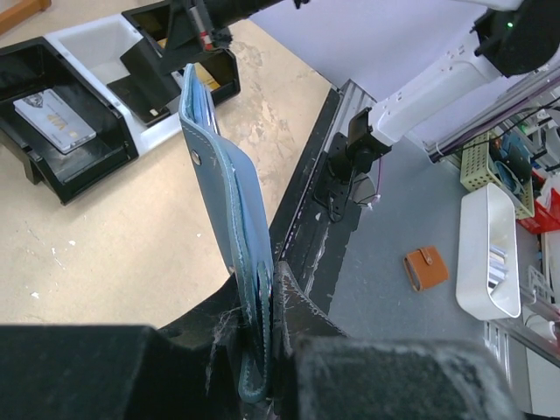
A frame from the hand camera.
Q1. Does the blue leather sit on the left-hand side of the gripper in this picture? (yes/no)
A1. yes

